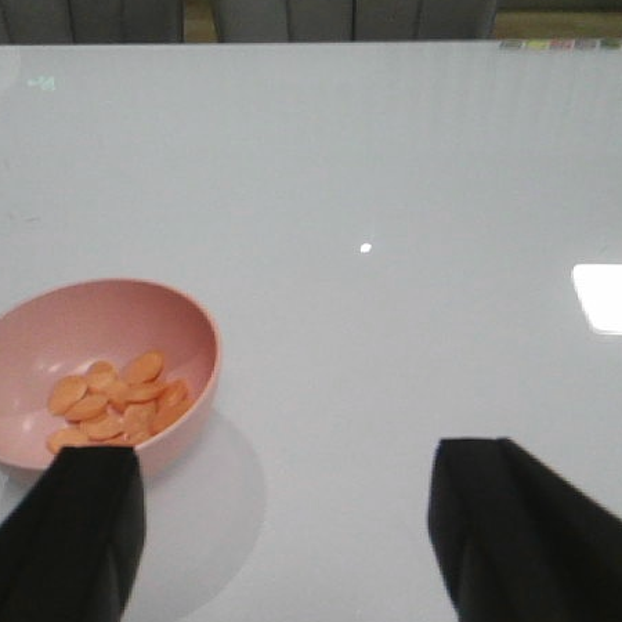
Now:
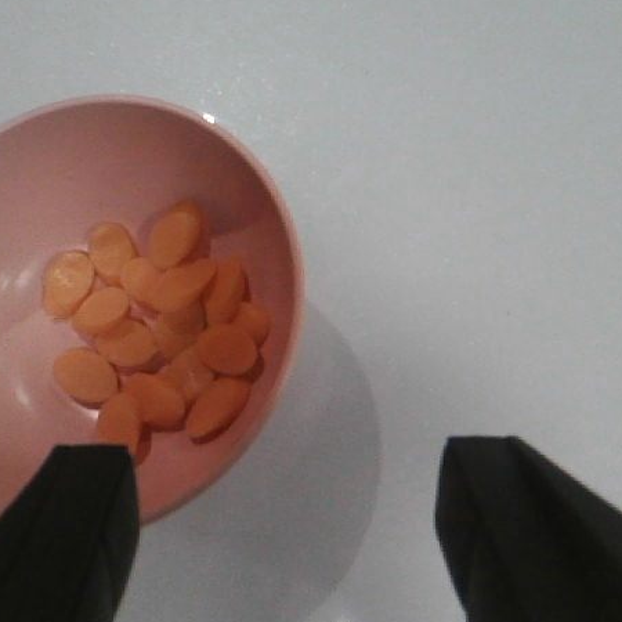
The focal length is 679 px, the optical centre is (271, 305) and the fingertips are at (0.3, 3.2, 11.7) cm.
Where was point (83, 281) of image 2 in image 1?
[78, 392]
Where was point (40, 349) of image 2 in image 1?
[42, 428]
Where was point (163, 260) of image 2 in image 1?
[134, 380]
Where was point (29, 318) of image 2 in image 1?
[38, 411]
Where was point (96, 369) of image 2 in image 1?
[77, 439]
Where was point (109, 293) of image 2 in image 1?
[95, 397]
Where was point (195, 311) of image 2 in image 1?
[150, 408]
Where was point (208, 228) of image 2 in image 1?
[166, 367]
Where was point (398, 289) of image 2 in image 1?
[285, 413]
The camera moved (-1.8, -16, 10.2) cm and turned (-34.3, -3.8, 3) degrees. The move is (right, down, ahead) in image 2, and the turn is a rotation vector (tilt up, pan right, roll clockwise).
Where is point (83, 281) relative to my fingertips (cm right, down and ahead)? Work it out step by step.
Same point in image 1: (78, 392)
Lens distortion: small
Without the rotation = (78, 392) rotated by (34.3, 3.8, -3) degrees = (103, -28)
Parallax in y = -28 − 281 = -309 px
Pixels from centre = -28 − 305 = -333 px
Depth = (focal length × move down − pixels from centre × move ahead) / parallax = (679 × (-16) − (-333) × 10.2) / (-309) = (-10864 − (-3396.6)) / (-309) = -7467.4 / (-309) = 24.2 cm
Right of the camera = (x − centre x) × depth / focal length = (83 − 271) × 24.2 / 679 = -6.7 cm
Down from the camera = (y − centre y) × depth / focal length = (281 − 305) × 24.2 / 679 = -0.9 cm
Offset = (right, down, depth) − fingertips = (-6.7, -0.9, 24.2) − (0.3, 3.2, 11.7) = (-7.0, -4.1, 12.5) cm
If I closed now, would that point be between the fingertips? no
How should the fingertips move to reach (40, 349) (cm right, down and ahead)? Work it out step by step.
Same point in image 1: (42, 428)
Lens distortion: small
Without the rotation = (42, 428) rotated by (34.3, 3.8, -3) degrees = (74, 16)
Parallax in y = 16 − 349 = -333 px
Pixels from centre = 16 − 305 = -289 px
Depth = (focal length × move down − pixels from centre × move ahead) / parallax = (679 × (-16) − (-289) × 10.2) / (-333) = (-10864 − (-2947.8)) / (-333) = -7916.2 / (-333) = 23.8 cm
Right of the camera = (x − centre x) × depth / focal length = (40 − 271) × 23.8 / 679 = -8.1 cm
Down from the camera = (y − centre y) × depth / focal length = (349 − 305) × 23.8 / 679 = 1.5 cm
Offset = (right, down, depth) − fingertips = (-8.1, 1.5, 23.8) − (0.3, 3.2, 11.7) = (-8.4, -1.7, 12.1) cm
If I closed now, would that point be between the fingertips? no
